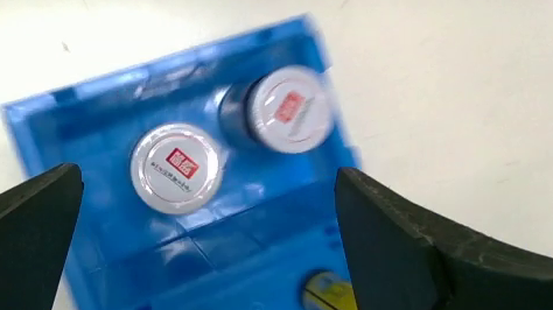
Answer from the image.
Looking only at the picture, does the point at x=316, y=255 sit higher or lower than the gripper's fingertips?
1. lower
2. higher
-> 1. lower
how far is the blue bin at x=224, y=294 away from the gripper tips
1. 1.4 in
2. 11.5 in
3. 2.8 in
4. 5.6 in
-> 2. 11.5 in
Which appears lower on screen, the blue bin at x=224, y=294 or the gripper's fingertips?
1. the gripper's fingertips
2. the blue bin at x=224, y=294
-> 2. the blue bin at x=224, y=294
